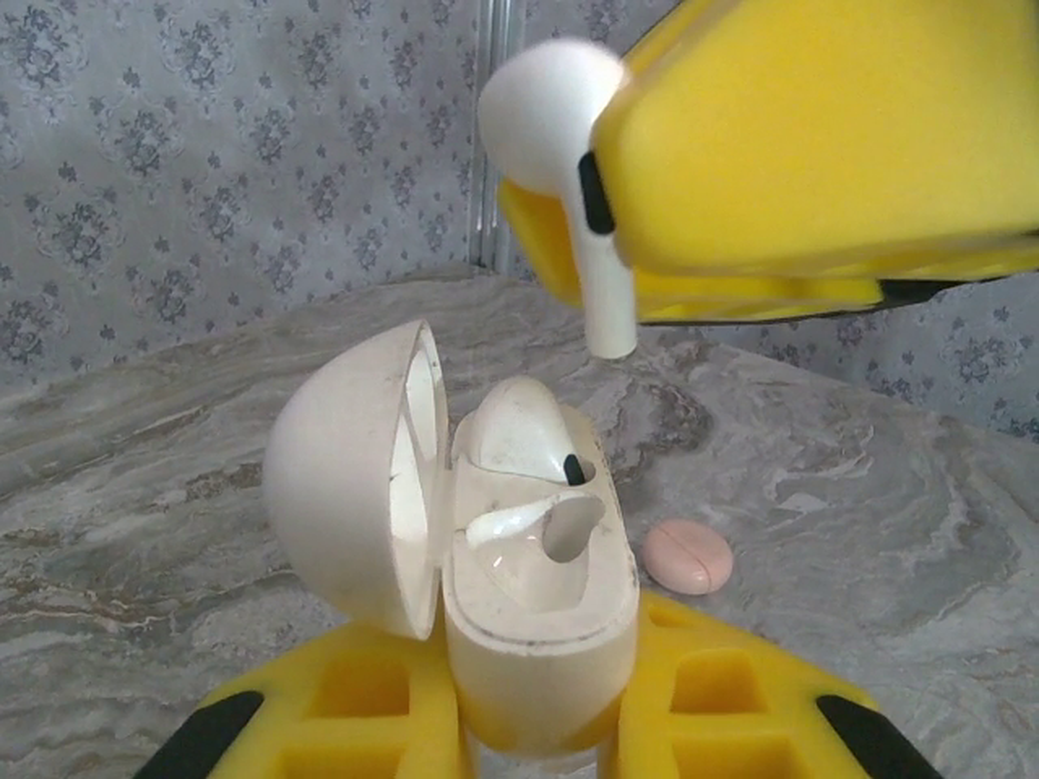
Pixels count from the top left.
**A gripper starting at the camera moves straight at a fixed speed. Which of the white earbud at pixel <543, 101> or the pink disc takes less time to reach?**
the white earbud

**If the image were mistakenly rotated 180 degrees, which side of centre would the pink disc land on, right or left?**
left

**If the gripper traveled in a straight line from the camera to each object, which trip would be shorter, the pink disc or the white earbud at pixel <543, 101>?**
the white earbud

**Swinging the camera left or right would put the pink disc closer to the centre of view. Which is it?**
right

